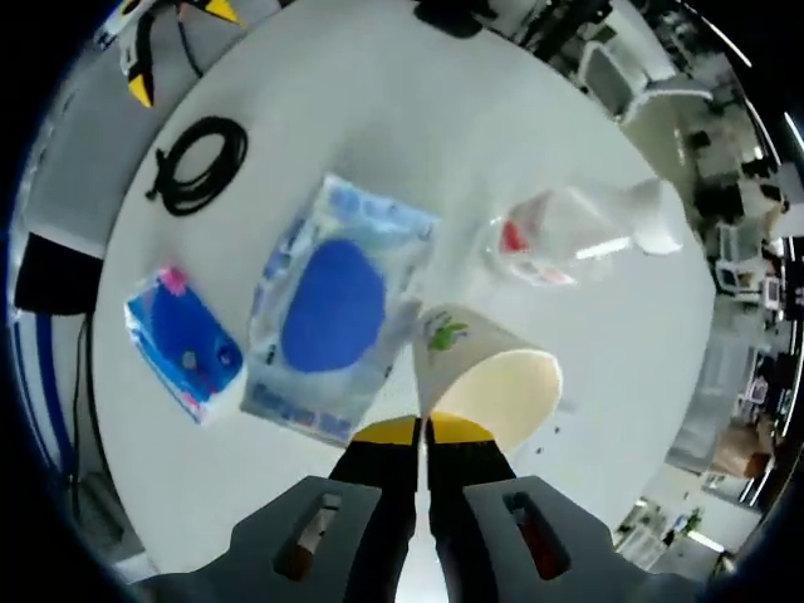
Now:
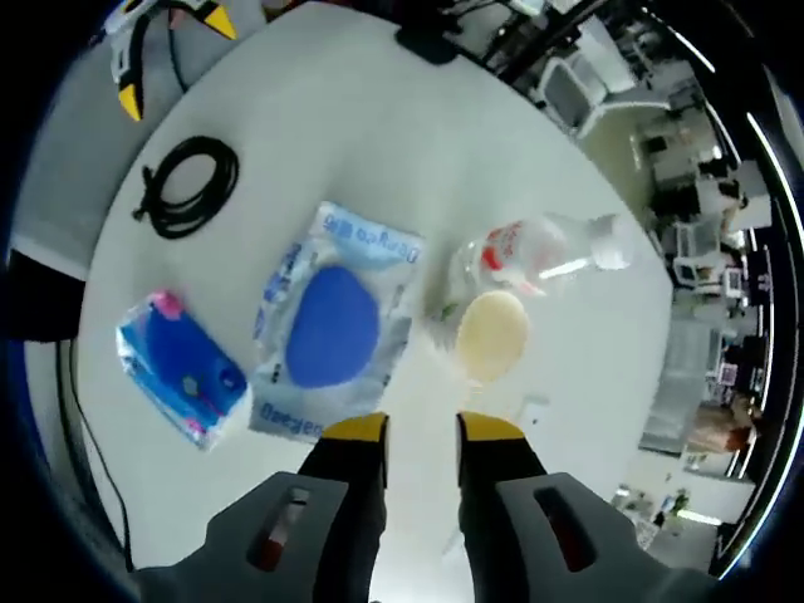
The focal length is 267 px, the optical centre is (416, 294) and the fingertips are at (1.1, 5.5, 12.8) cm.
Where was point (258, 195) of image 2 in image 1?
[266, 173]
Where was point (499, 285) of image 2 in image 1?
[521, 269]
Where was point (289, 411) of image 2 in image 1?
[282, 395]
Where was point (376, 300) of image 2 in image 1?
[382, 280]
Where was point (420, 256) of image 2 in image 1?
[433, 234]
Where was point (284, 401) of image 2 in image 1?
[278, 383]
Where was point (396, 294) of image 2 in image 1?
[405, 274]
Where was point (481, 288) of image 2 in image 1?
[501, 271]
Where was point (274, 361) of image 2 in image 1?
[270, 341]
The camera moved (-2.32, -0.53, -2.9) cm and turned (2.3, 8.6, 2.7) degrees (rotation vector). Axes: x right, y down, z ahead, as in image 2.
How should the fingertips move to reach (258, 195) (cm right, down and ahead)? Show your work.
In image 1: (266, 173)
Lens distortion: too large to triangulate
Depth by eye ≈ 20.6 cm
Right of the camera ≈ -14.8 cm
Down from the camera ≈ -9.3 cm
From the fingertips = (right, down, depth) − fingertips = (-14.8, -9.3, 20.6) − (1.1, 5.5, 12.8) = (-15.9, -14.8, 7.8) cm
Between the fingers? no
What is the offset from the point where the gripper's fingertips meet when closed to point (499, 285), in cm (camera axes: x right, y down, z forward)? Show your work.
In image 1: (521, 269)
Lens distortion: small
Without the rotation = (521, 269) rotated by (-2.3, -8.6, -2.7) degrees = (476, 277)
Shift in x = 476 − 499 = -23 px
Pixels from centre = 476 − 416 = 60 px
Depth = (focal length × move right − pixels from centre × move ahead) ÷ shift = (267 × (-2.32) − 60 × (-2.9)) ÷ (-23) = (-619.44 − (-174)) ÷ (-23) = -445.44 ÷ (-23) = 19.4 cm
Right of the camera ≈ 6.2 cm
Down from the camera ≈ -0.6 cm
From the fingertips = (right, down, depth) − fingertips = (6.2, -0.6, 19.4) − (1.1, 5.5, 12.8) = (5.1, -6.1, 6.6) cm
Between the fingers? no
